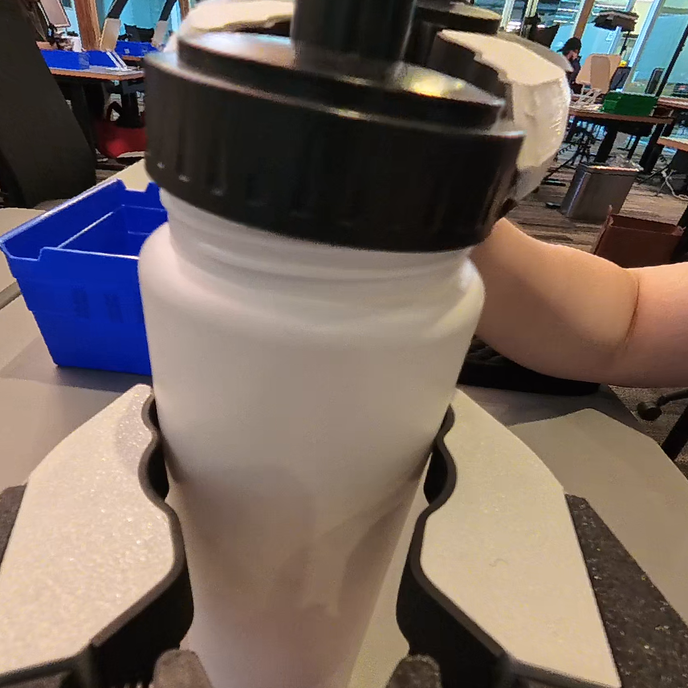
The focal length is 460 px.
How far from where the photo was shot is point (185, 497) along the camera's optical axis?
0.337ft

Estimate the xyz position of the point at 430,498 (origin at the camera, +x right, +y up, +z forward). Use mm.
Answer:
(19, -37, 104)

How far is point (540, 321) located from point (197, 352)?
34.1 cm

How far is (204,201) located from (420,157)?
31mm

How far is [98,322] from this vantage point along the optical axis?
0.331m

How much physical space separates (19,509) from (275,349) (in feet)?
0.178

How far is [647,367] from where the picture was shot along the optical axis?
15.39 inches

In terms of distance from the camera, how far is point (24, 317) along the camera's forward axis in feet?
1.372

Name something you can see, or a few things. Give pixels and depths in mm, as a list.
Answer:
- black lid (324,164): 65 mm
- white bottle (306,371): 77 mm
- blue bin (88,294): 318 mm

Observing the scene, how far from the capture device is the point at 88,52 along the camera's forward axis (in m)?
3.962

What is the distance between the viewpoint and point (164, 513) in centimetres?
7.5

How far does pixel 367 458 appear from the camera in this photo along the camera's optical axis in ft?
0.295

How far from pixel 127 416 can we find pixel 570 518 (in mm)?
95

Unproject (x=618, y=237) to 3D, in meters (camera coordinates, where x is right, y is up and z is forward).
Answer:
(1.602, 0.583, 3.039)

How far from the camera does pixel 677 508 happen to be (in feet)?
1.036
